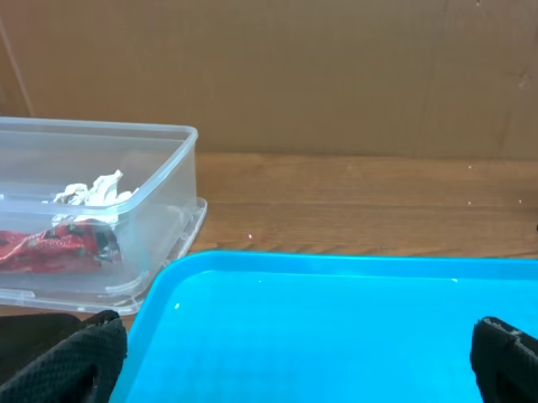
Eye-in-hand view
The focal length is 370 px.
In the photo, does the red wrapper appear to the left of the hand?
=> yes
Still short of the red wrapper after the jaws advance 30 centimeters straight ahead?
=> no
